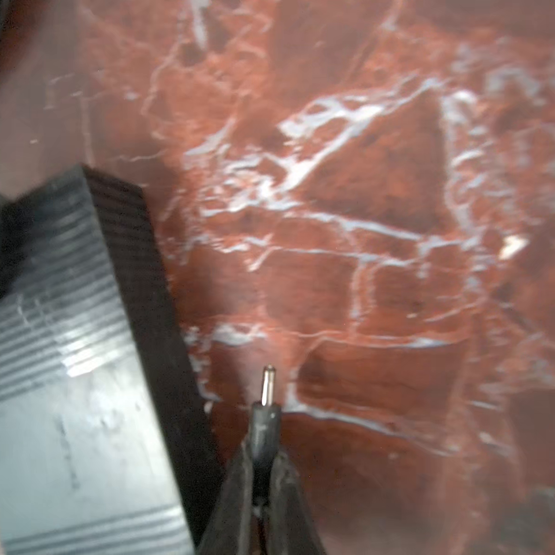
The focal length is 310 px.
Which way would a fan aimed from the plug at (265, 413) at the switch at (74, 385) push the air, right or left as seen by the camera?
a: left
b: right
Answer:
a
The plug at (265, 413) is not as close as the switch at (74, 385) to which side edge of the photo, left or right?
a: right
b: left
Answer:
b
